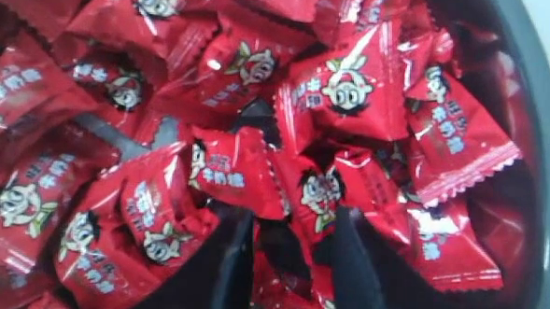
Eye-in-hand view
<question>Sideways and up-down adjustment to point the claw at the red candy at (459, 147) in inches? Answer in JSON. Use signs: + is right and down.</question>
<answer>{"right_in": 1.8, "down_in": -0.7}</answer>
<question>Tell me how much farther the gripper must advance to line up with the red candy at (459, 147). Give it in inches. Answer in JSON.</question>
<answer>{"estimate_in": 0.7}</answer>
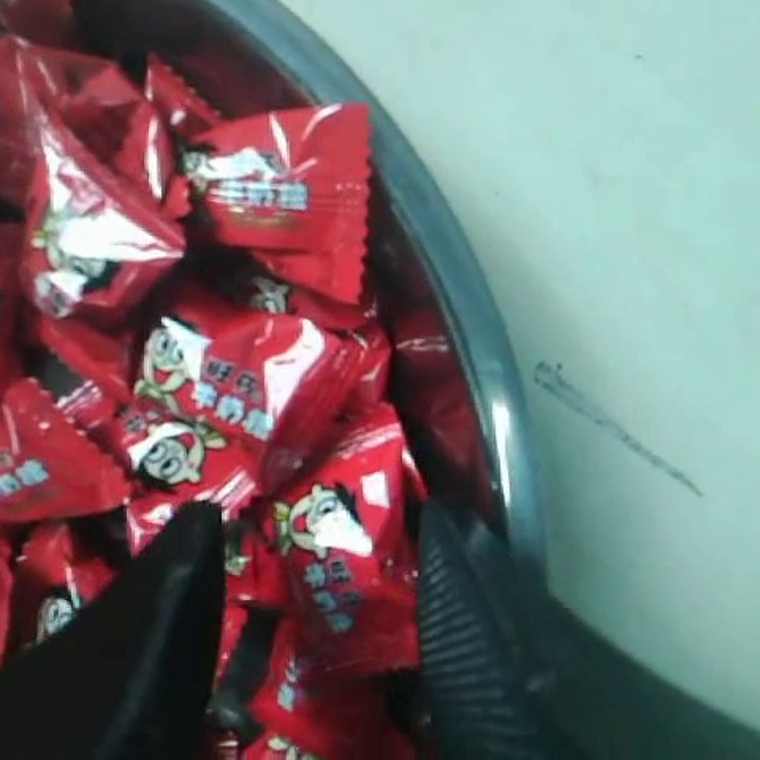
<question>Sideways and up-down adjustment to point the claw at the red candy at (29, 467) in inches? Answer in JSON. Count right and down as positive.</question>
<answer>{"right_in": -1.9, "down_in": -0.3}</answer>
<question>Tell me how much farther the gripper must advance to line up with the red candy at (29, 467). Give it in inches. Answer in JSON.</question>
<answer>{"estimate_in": 0.6}</answer>
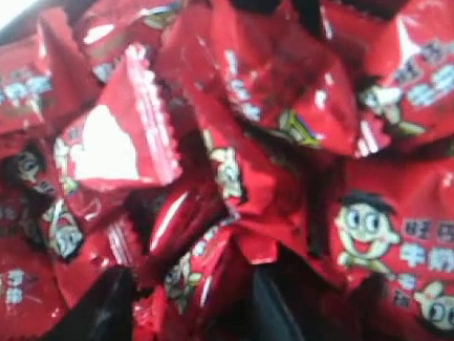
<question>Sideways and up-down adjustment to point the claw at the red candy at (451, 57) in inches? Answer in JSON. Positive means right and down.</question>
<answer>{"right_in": 1.4, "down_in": -2.4}</answer>
